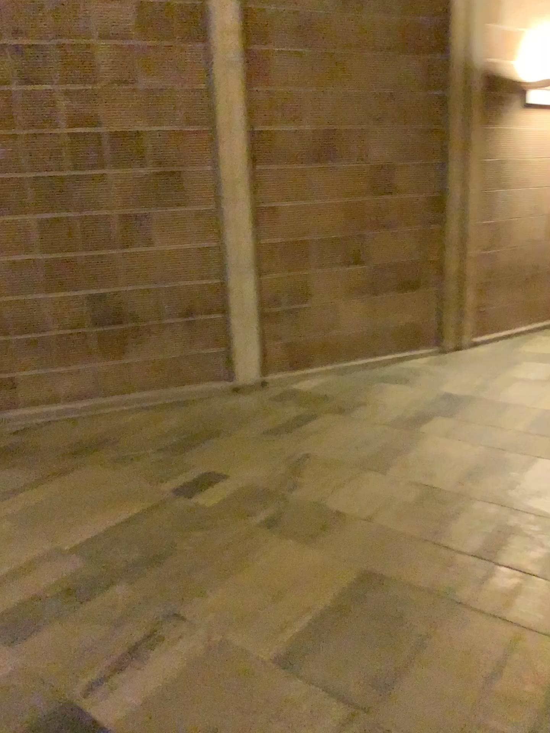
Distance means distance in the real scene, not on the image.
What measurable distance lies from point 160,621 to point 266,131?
3386mm

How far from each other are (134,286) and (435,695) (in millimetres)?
3224

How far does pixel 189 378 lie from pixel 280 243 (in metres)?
1.21

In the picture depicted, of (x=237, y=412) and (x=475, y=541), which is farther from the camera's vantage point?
(x=237, y=412)

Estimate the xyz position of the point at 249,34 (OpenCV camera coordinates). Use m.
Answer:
(-0.17, -2.19, 4.13)

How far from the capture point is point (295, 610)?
6.89 feet

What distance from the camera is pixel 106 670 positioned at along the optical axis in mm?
1868

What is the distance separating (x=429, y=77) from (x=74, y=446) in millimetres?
3829

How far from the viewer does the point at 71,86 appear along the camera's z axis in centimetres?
381

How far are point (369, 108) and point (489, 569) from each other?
3583 mm

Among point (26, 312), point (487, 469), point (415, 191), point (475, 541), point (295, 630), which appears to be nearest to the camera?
point (295, 630)

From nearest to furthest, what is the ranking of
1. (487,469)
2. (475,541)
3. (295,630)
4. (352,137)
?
(295,630) → (475,541) → (487,469) → (352,137)

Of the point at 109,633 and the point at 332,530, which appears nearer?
the point at 109,633

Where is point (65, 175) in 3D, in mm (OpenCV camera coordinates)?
(-1332, -1178, 3914)

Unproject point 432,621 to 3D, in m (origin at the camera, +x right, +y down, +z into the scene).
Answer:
(0.52, 0.87, 2.01)

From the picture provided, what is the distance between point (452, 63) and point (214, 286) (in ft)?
8.67

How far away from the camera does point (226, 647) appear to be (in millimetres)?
1939

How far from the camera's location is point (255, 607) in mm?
2125

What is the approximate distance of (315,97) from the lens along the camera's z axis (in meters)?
4.44

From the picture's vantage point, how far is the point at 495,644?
1.90 meters

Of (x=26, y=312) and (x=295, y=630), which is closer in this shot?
(x=295, y=630)

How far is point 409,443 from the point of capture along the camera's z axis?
3.44 metres

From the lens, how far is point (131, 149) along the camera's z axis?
4.01 meters
